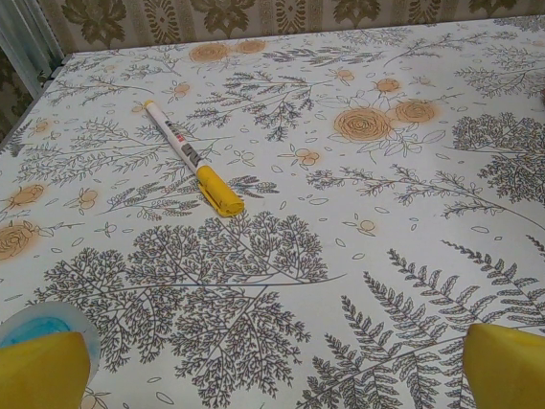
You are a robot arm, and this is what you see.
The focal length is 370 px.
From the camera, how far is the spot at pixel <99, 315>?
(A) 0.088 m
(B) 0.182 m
(B)
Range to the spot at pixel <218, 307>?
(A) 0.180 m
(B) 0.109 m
(A)
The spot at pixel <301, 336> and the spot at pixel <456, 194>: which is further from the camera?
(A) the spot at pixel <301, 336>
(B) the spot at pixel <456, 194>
(B)
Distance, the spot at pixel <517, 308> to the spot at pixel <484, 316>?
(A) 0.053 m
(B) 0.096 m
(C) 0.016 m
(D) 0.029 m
(C)
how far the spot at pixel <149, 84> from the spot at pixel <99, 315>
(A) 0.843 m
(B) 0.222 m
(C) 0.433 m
(B)
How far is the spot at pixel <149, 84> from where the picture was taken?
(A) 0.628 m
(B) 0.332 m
(B)
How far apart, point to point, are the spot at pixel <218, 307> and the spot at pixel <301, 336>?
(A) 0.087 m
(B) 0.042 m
(B)
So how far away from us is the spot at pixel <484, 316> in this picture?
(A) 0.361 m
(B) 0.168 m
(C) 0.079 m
(B)
